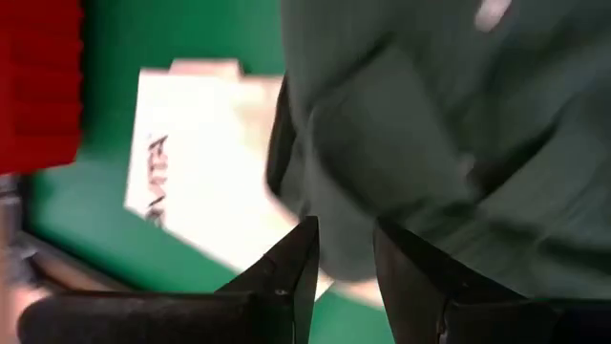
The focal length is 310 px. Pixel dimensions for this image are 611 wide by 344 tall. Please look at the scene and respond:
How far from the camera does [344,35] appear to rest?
8.07 inches

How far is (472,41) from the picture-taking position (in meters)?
0.202

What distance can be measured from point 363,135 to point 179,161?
0.184 metres

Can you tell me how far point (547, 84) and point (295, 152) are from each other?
170 mm

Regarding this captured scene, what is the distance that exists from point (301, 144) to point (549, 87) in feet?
0.538

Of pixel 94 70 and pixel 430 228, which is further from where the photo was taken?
pixel 94 70

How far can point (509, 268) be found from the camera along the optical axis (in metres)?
0.213

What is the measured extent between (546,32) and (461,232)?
0.451 ft

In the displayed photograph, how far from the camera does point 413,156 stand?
0.712 ft

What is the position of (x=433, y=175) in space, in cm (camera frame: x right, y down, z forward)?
(8.9, 0.0, 21.8)

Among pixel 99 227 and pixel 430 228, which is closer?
pixel 430 228

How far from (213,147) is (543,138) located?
0.257 metres

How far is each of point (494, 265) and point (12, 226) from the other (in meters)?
0.568

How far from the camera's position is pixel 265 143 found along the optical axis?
0.273m

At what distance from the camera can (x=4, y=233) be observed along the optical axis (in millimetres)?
420

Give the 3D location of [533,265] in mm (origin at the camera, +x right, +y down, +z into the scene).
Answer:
(155, 62, 211)

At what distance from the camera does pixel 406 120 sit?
21.4 centimetres

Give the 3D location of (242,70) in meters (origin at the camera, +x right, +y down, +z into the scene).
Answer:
(-0.060, -0.096, 0.280)

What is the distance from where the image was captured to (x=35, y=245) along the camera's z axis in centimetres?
40.7

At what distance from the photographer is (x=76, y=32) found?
0.313 metres
